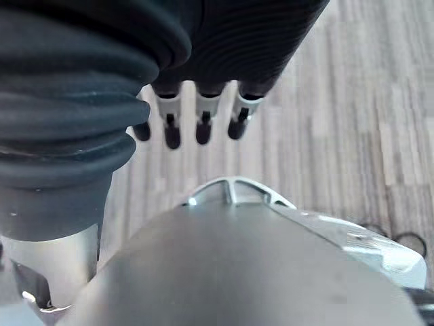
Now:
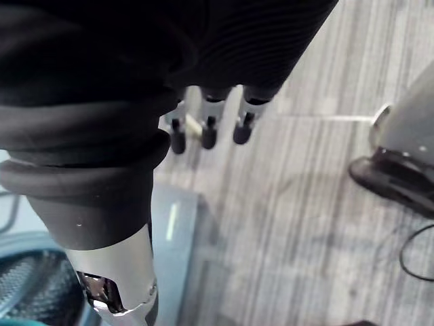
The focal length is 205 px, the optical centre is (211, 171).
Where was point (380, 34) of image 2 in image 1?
[224, 125]
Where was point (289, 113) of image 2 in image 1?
[167, 192]
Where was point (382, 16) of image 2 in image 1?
[224, 110]
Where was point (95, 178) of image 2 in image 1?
on the gripper
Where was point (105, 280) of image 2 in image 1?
on the gripper
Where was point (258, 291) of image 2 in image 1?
out of view
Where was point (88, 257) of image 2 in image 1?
on the gripper
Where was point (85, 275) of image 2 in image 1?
on the gripper
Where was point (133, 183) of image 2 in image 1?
on the gripper
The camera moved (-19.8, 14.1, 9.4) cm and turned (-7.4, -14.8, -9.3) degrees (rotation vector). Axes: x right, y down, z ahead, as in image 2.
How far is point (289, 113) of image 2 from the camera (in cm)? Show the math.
Same point in image 1: (167, 192)
Lens distortion: small
With the camera's turn undone = (167, 192) rotated by (7.4, 14.8, 9.3) degrees = (220, 162)
Disparity in x = 220 - 289 = -69 px
Pixels from centre = 220 - 211 = 9 px
Depth = (focal length × move right - pixels from centre × move ahead) / disparity = (205 × (-19.8) - 9 × 9.4) / (-69) = (-4059 - 84.6) / (-69) = -4143.6 / (-69) = 60.1 cm
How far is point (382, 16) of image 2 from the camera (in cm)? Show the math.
Same point in image 1: (224, 110)
Lens distortion: too large to triangulate
Depth ≈ 52.2 cm
